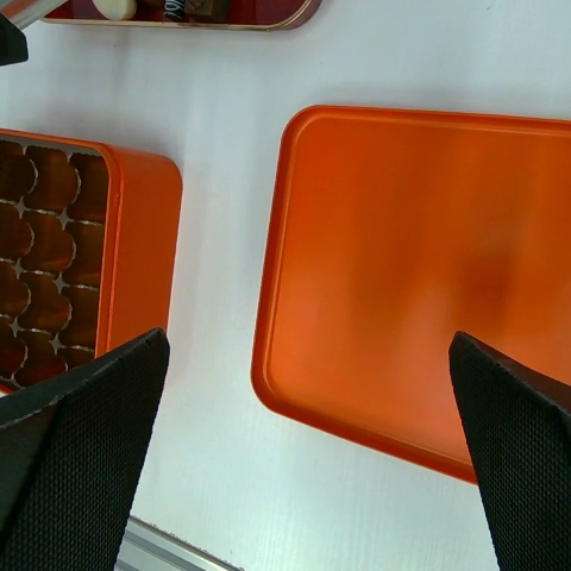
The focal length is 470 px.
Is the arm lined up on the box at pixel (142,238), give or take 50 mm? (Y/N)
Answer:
N
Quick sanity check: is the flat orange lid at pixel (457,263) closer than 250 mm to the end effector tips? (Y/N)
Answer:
Y
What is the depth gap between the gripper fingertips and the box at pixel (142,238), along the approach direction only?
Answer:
127 mm
